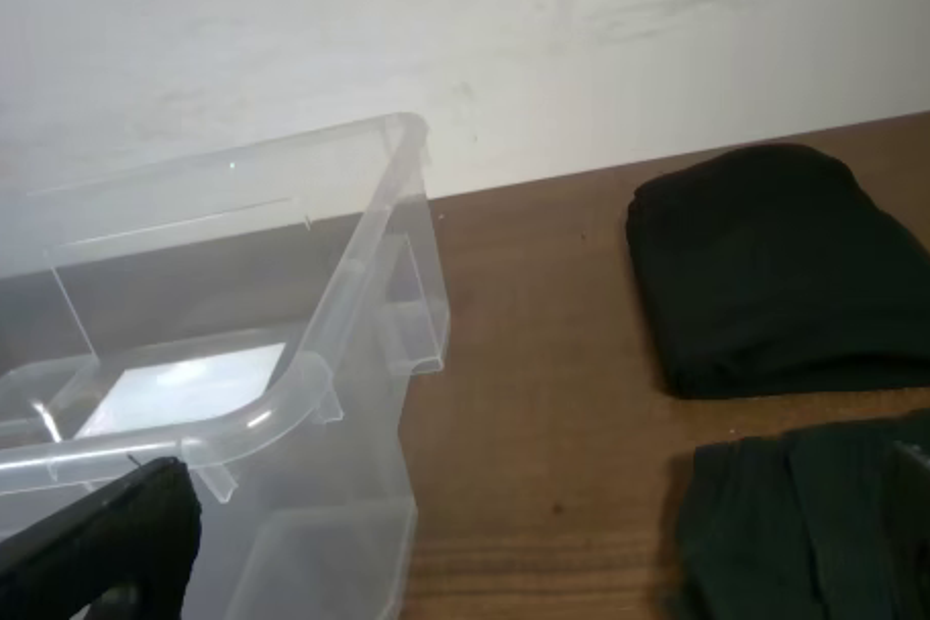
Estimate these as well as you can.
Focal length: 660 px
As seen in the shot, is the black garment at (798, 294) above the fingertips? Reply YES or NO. YES
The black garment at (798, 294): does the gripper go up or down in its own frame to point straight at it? down
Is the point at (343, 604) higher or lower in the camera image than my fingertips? lower
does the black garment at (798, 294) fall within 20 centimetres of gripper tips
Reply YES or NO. NO
